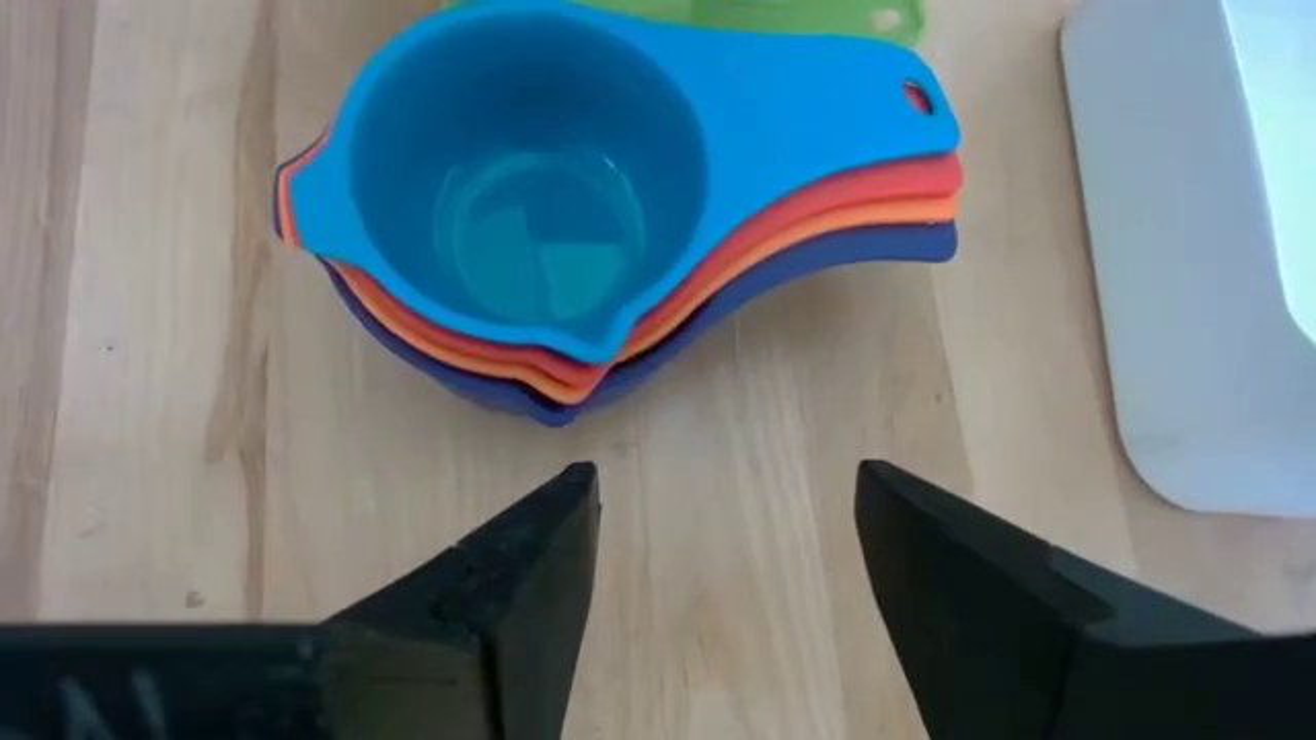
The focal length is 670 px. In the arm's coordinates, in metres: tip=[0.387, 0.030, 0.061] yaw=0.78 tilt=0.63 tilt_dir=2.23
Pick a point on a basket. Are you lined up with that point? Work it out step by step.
Basket: pixel (1191, 245)
Spot straight below the gripper: (680, 513)
Offset right in the image ≈ 0.128 m
Offset up in the image ≈ 0.065 m
Image right, in the arm's axes = (cos(yaw), sin(yaw)) = (cos(0.78), sin(0.78)) = (0.711, 0.703)
Image up, in the arm's axes = (-sin(yaw), cos(yaw)) = (-0.703, 0.711)
Move = offset right * image right + offset up * image up = 0.128 * (0.711, 0.703) + 0.065 * (-0.703, 0.711) = (0.045, 0.136) m
Target = tip + move = (0.387, 0.030) + (0.045, 0.136) = (0.432, 0.166) m
Length of the move = sqrt(0.045^2 + 0.136^2) = 0.143 m
Lined up (within 0.02 m)? 0.143 >= 0.02, so no
